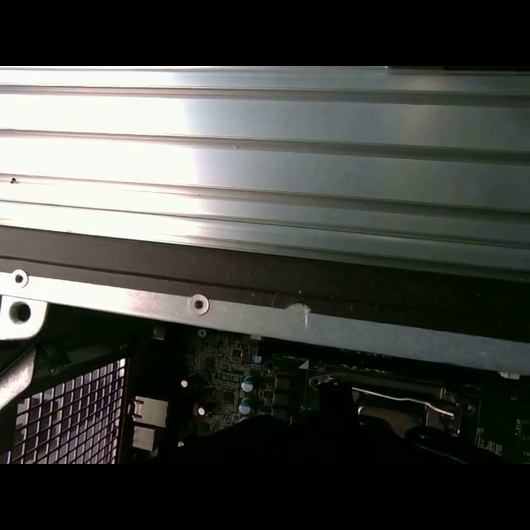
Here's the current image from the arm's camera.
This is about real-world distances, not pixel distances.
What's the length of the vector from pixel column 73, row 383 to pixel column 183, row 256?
122 millimeters
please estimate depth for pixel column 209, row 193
252 millimeters
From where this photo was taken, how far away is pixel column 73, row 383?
158 millimeters
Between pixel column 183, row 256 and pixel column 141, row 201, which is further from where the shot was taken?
Pixel column 141, row 201
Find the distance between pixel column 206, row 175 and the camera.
251 millimeters
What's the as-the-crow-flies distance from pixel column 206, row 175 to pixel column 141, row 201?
57 millimeters
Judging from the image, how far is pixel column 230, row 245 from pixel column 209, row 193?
44 millimeters
